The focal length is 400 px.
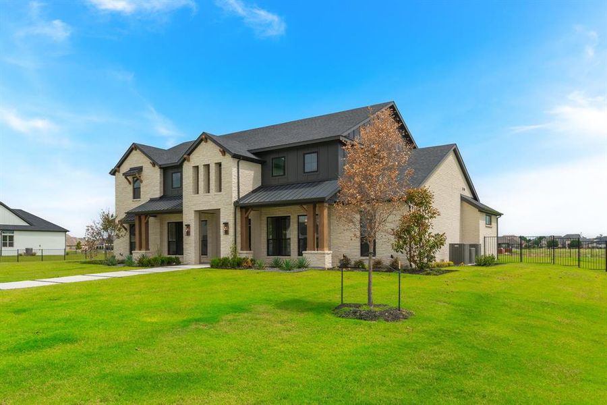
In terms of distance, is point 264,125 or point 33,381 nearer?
point 33,381

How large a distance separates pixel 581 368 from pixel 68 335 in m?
9.34

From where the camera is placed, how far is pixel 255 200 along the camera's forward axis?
23.7 metres

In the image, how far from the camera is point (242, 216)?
961 inches

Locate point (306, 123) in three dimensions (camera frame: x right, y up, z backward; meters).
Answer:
(0.22, 5.65, -28.42)

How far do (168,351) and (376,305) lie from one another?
19.0ft

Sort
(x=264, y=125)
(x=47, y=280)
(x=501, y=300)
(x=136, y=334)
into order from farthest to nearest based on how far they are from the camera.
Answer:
(x=264, y=125)
(x=47, y=280)
(x=501, y=300)
(x=136, y=334)

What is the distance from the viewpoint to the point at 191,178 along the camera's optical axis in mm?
26438

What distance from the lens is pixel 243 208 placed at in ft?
80.3

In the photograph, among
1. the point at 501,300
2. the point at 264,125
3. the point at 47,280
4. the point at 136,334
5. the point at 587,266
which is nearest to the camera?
the point at 136,334

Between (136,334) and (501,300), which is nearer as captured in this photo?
(136,334)

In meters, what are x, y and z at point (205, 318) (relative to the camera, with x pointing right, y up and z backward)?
(-2.30, -2.71, -9.35)

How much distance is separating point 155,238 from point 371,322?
79.8 feet

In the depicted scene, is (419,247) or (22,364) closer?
(22,364)

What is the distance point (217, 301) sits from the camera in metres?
11.7

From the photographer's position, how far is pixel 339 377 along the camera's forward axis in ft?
18.9

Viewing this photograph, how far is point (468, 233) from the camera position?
2775 cm

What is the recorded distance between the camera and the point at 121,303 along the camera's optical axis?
11633mm

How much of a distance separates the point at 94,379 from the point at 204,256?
2195 centimetres

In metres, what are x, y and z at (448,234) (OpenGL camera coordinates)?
(9.18, -2.03, -25.30)

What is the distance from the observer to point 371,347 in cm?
722

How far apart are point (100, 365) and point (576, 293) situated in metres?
14.5

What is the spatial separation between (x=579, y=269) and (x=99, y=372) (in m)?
25.1
